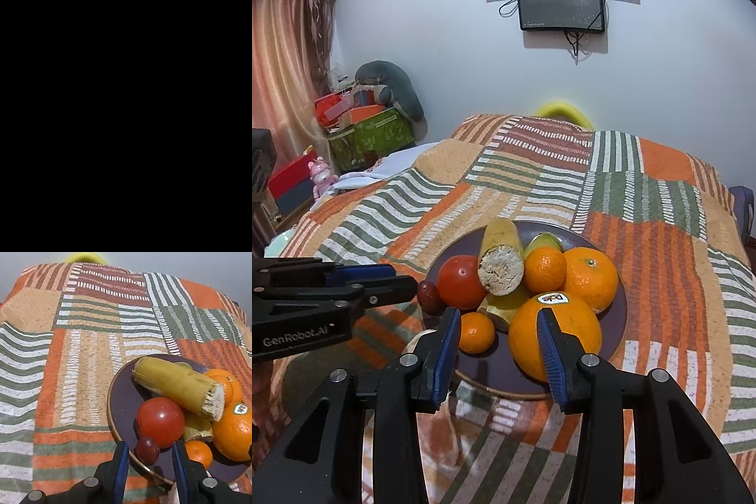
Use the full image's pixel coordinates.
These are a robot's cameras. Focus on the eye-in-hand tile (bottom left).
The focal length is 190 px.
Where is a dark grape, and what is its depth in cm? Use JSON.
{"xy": [147, 449], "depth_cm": 15.1}
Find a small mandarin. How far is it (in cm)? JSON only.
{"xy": [199, 452], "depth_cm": 16.7}
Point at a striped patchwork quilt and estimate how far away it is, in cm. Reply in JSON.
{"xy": [28, 391], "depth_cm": 18.8}
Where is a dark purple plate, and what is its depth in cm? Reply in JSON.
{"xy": [124, 397], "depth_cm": 20.5}
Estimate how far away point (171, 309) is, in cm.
39.8
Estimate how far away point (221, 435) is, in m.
0.18
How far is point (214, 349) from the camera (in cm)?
34.3
